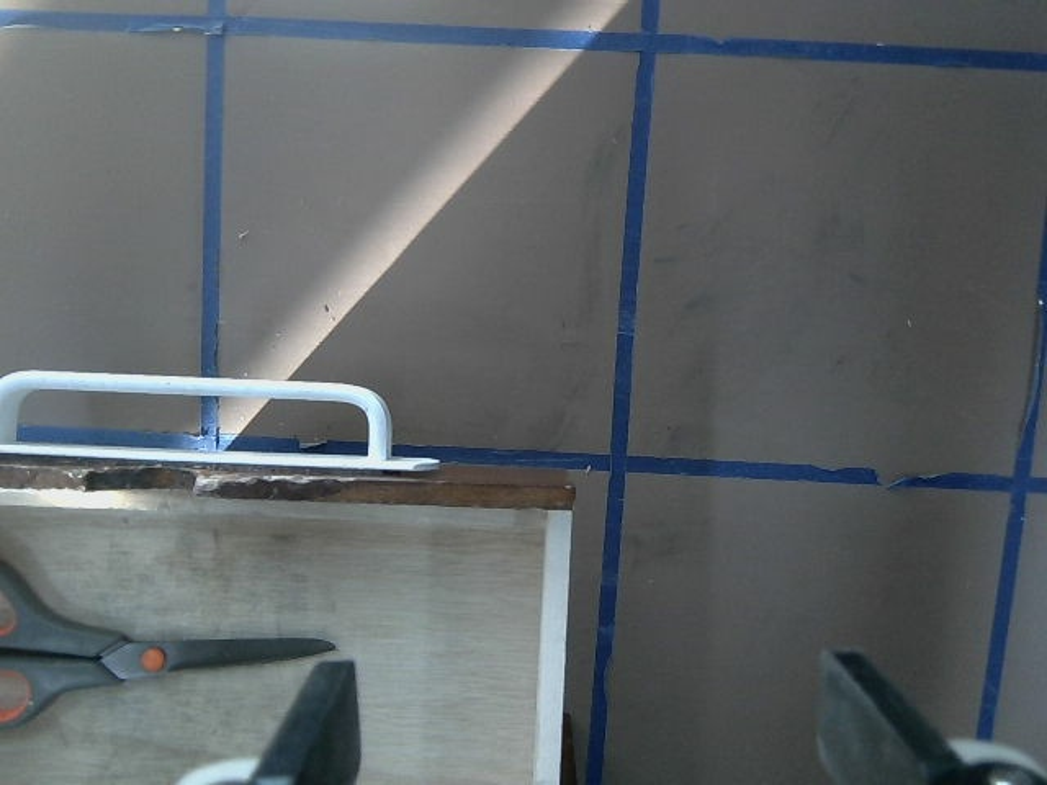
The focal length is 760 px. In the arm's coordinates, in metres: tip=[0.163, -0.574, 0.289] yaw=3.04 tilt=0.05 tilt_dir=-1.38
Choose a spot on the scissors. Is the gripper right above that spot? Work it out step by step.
Scissors: pixel (53, 654)
Going straight down, the gripper lands at: (566, 523)
Error right in the picture: about -0.229 m
Error up in the picture: about -0.062 m
Picture right, in the arm's axes = (cos(yaw), sin(yaw)) = (cos(3.04), sin(3.04)) = (-0.995, 0.101)
Picture up, in the arm's axes = (-sin(yaw), cos(yaw)) = (-0.101, -0.995)
Move = error right * picture right + error up * picture up = -0.229 * (-0.995, 0.101) + (-0.062) * (-0.101, -0.995) = (0.234, 0.039) m
Target = tip + move = (0.163, -0.574) + (0.234, 0.039) = (0.397, -0.535) m
Distance to move = sqrt(0.234^2 + 0.039^2) = 0.237 m
Lined up (within 0.02 m)? 0.237 >= 0.02, so no
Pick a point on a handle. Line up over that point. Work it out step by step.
Handle: pixel (17, 385)
Going straight down, the gripper lands at: (566, 523)
Error right in the picture: about -0.219 m
Error up in the picture: about 0.060 m
Picture right, in the arm's axes = (cos(yaw), sin(yaw)) = (cos(3.04), sin(3.04)) = (-0.995, 0.101)
Picture up, in the arm's axes = (-sin(yaw), cos(yaw)) = (-0.101, -0.995)
Move = error right * picture right + error up * picture up = -0.219 * (-0.995, 0.101) + 0.060 * (-0.101, -0.995) = (0.212, -0.082) m
Target = tip + move = (0.163, -0.574) + (0.212, -0.082) = (0.375, -0.656) m
Distance to move = sqrt(0.212^2 + (-0.082)^2) = 0.227 m
Lined up already (within 0.02 m)? 0.227 >= 0.02, so no
